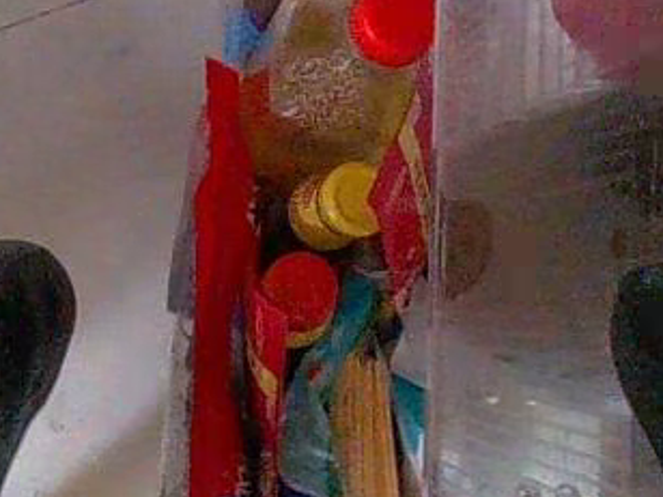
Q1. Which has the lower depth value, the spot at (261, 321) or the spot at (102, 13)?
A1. The spot at (261, 321).

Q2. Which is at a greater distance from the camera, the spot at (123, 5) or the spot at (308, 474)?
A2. The spot at (123, 5).

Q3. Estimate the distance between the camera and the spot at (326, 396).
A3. 0.457 metres.

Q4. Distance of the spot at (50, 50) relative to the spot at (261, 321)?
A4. 0.333 metres.

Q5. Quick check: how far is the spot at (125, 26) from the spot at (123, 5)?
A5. 0.017 metres.

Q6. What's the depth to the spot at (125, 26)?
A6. 0.658 metres.

